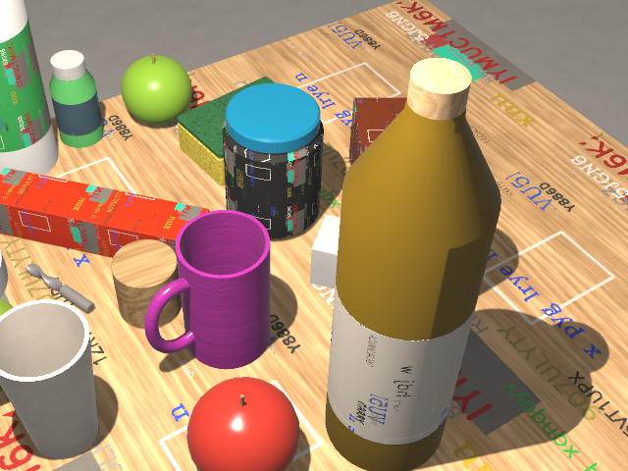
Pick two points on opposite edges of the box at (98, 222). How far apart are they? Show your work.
Real span ~ 5.6 cm
Edges: (92, 252), (105, 188)
Span in pixels = sqrt((105 - 92)**2 + (252 - 188)**2) = 65 px
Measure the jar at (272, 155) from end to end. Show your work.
Real span ~ 13.2 cm
Edges: (272, 83), (272, 237)
Span in pixels = 237 - 83 = 154 px
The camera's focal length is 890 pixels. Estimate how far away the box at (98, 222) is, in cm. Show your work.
Depth = focal length * real span / span in pixels = 890 * 5.6 / 65 = 76.7 cm
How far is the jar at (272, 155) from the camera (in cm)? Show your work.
Depth = focal length * real span / span in pixels = 890 * 13.2 / 154 = 76.3 cm
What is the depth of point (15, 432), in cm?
64.3
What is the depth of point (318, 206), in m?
0.792
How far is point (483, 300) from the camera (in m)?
0.744
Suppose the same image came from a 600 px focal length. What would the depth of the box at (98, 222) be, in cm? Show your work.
Depth = focal length * real span / span in pixels = 600 * 5.6 / 65 = 51.7 cm
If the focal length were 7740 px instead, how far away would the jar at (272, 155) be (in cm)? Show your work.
Depth = focal length * real span / span in pixels = 7740 * 13.2 / 154 = 663.4 cm
